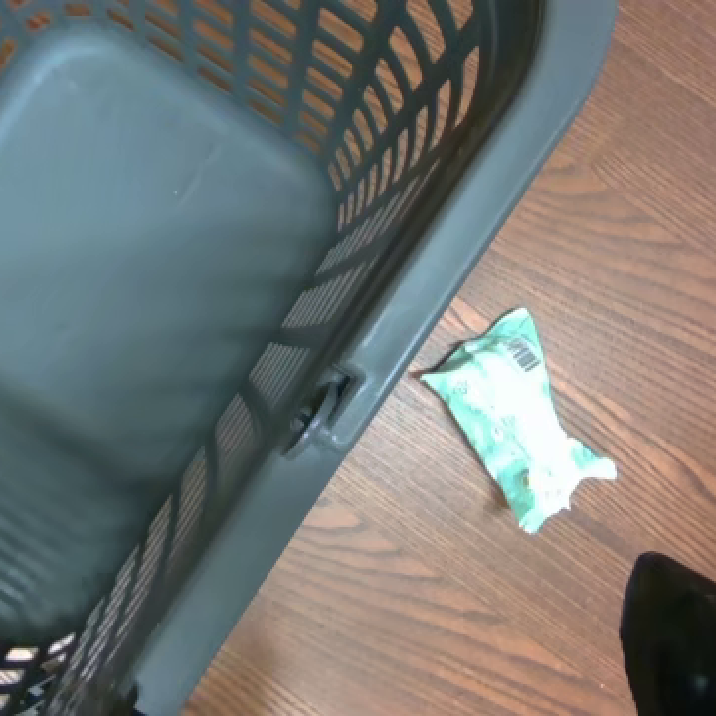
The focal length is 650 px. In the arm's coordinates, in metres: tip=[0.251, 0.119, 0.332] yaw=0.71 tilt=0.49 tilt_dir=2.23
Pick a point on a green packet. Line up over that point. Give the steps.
Green packet: pixel (492, 380)
Going straight down, the gripper lands at: (263, 501)
Error right in the picture ≈ 0.158 m
Error up in the picture ≈ 0.033 m
Picture right, in the arm's axes = (cos(yaw), sin(yaw)) = (cos(0.71), sin(0.71)) = (0.758, 0.652)
Picture up, in the arm's axes = (-sin(yaw), cos(yaw)) = (-0.652, 0.758)
Move = error right × picture right + error up × picture up = 0.158 × (0.758, 0.652) + 0.033 × (-0.652, 0.758) = (0.098, 0.128) m
Target = tip + move = (0.251, 0.119) + (0.098, 0.128) = (0.349, 0.247) m
Distance to move = √(0.098² + 0.128²) = 0.161 m
Already lined up (within 0.02 m)? 0.161 ≥ 0.02, so no
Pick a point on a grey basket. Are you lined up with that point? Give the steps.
Grey basket: pixel (174, 195)
Going straight down, the gripper lands at: (263, 501)
Error right in the picture ≈ -0.057 m
Error up in the picture ≈ 0.150 m
Picture right, in the arm's axes = (cos(yaw), sin(yaw)) = (cos(0.71), sin(0.71)) = (0.758, 0.652)
Picture up, in the arm's axes = (-sin(yaw), cos(yaw)) = (-0.652, 0.758)
Move = error right × picture right + error up × picture up = -0.057 × (0.758, 0.652) + 0.150 × (-0.652, 0.758) = (-0.141, 0.077) m
Target = tip + move = (0.251, 0.119) + (-0.141, 0.077) = (0.110, 0.196) m
Distance to move = √((-0.141)² + 0.077²) = 0.161 m
Lined up (within 0.02 m)? 0.161 ≥ 0.02, so no
